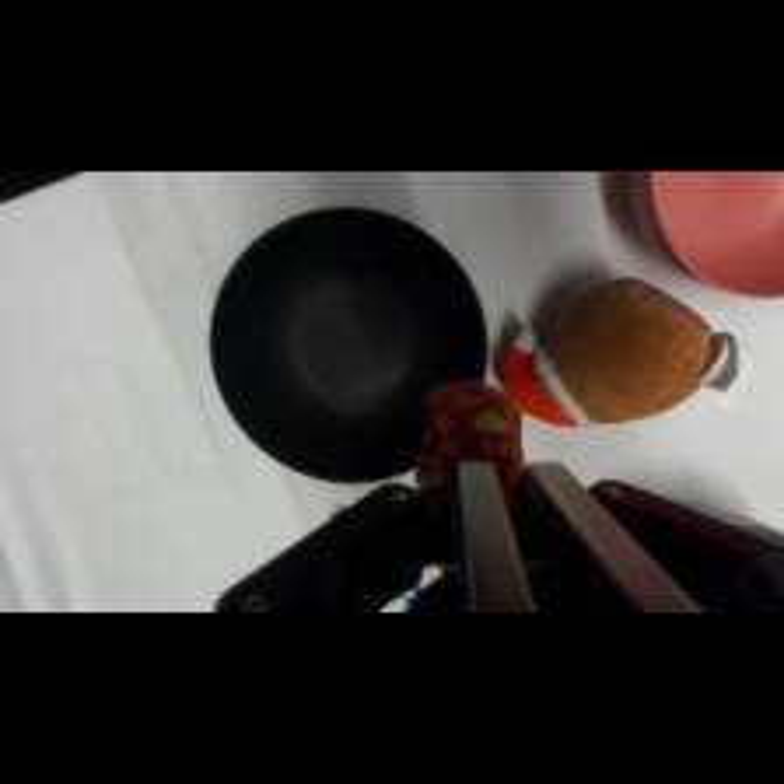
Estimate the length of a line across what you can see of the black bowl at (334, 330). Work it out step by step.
Real span: about 17.1 cm
Edge pixels: (259, 446), (428, 235)
Span in pixels = sqrt((428 - 259)^2 + (446 - 235)^2) = 270 px
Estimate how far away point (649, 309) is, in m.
0.250
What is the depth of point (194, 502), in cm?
34.9
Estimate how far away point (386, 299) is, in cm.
31.3
